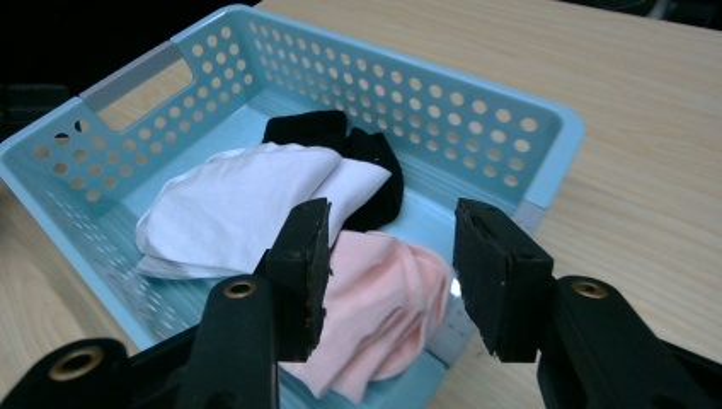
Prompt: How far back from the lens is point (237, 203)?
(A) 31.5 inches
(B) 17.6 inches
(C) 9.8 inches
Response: C

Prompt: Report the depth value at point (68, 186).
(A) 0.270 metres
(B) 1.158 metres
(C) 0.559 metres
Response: A

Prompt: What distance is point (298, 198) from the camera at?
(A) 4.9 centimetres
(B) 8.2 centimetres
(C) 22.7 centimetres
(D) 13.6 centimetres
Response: C

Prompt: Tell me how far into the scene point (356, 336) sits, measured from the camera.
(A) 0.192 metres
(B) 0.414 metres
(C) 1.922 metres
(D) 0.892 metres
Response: A

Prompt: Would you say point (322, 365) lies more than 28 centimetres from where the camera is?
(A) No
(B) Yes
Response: A

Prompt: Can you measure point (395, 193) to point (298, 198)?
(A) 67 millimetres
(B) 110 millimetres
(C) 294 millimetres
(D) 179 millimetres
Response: A

